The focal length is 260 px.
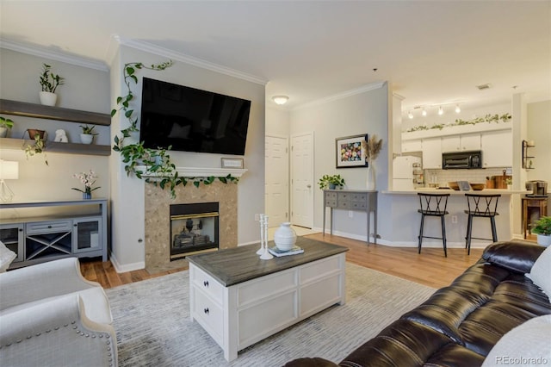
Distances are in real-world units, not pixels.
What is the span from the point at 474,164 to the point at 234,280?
6.18 m

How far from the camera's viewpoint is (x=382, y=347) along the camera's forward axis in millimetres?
970

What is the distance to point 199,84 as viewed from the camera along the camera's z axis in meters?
3.71

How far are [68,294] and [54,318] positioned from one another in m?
0.70

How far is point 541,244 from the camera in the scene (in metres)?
2.27

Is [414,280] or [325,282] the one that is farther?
[414,280]

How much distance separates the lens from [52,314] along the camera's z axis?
1.04 metres

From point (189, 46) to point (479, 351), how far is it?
377cm

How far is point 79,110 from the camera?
11.6 feet

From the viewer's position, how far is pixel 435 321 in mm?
1140

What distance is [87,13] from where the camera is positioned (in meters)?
2.62

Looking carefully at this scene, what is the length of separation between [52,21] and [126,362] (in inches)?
133

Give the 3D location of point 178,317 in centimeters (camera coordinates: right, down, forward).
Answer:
(-79, 109, 213)

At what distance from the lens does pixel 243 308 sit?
5.48 feet

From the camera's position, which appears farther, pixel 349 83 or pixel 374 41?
pixel 349 83

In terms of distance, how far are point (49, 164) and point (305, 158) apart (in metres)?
4.45

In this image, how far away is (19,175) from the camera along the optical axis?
332 centimetres

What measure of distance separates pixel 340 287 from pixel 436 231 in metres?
2.95

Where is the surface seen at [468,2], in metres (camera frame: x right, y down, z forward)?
(1.81, -1.70, 2.44)

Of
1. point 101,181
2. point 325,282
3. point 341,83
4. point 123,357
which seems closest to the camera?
point 123,357

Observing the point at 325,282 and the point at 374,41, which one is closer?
the point at 325,282

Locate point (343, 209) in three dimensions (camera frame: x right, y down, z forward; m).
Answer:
(1.30, 0.51, 5.02)

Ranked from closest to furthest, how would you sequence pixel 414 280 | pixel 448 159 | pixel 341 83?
pixel 414 280 < pixel 341 83 < pixel 448 159
